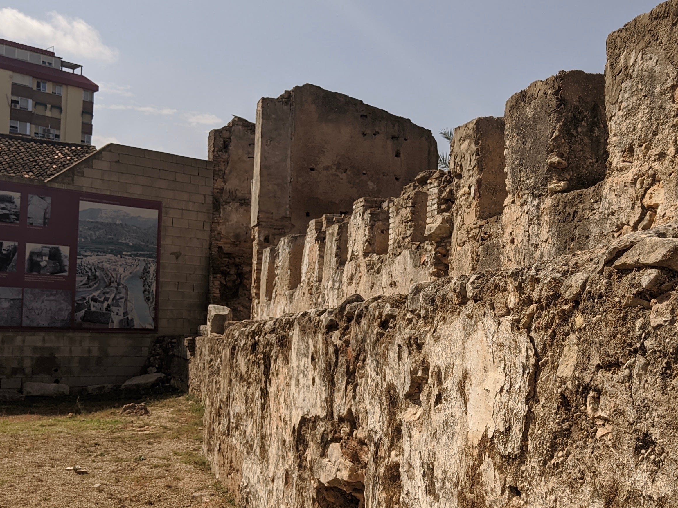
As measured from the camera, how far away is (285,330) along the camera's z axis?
5749 millimetres

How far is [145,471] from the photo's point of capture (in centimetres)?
850

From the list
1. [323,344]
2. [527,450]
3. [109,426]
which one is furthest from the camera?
[109,426]

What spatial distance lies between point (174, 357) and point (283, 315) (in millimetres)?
10469

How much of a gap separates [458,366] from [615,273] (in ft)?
3.15

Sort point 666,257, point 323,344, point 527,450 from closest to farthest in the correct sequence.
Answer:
point 666,257 < point 527,450 < point 323,344

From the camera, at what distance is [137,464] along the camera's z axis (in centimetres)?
891

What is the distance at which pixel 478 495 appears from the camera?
2672 mm

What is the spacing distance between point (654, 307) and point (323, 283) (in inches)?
254

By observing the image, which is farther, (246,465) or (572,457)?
(246,465)

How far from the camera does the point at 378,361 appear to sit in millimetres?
3786

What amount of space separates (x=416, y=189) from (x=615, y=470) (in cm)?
441

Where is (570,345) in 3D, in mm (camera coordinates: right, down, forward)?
(667, 264, 2210)

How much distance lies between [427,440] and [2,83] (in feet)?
137

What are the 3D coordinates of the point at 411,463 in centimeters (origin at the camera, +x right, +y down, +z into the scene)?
(31, 91, 333)

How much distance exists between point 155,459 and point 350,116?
6.22 metres

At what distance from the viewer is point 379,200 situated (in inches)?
285

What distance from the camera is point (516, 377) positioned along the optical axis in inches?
96.7

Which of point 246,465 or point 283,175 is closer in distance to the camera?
point 246,465

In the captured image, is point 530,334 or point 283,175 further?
point 283,175

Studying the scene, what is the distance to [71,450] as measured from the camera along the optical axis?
9.78 m

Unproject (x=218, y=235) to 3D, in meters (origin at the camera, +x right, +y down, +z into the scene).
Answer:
(-2.96, -0.46, 19.04)

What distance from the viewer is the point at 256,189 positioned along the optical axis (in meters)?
12.6
